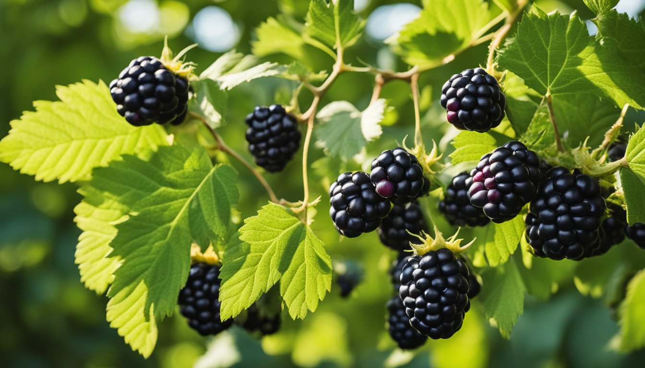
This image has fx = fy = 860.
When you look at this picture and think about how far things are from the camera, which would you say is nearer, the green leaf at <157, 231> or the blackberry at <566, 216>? The blackberry.
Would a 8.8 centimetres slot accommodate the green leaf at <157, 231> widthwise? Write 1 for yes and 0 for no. 1
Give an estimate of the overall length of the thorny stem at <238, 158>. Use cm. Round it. About 4 centimetres.
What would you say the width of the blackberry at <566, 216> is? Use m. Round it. About 0.02 metres.
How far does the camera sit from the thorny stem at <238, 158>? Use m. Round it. About 0.28 metres.
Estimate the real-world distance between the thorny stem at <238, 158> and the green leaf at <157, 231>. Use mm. About 38 millimetres.
